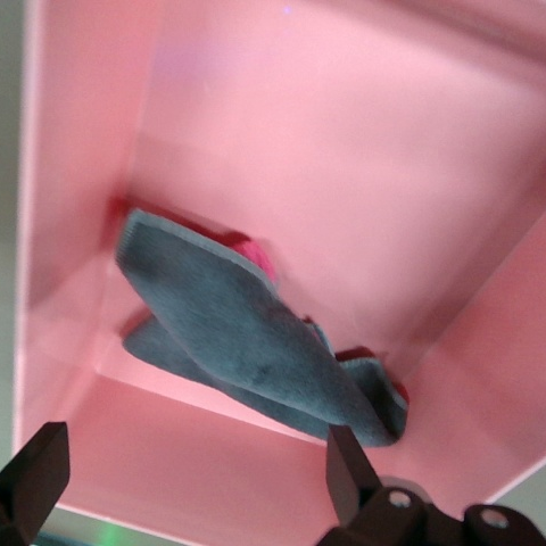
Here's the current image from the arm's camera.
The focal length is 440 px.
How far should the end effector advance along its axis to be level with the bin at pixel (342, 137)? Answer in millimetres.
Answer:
74 mm
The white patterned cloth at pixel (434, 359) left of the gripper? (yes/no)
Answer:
Not in this picture
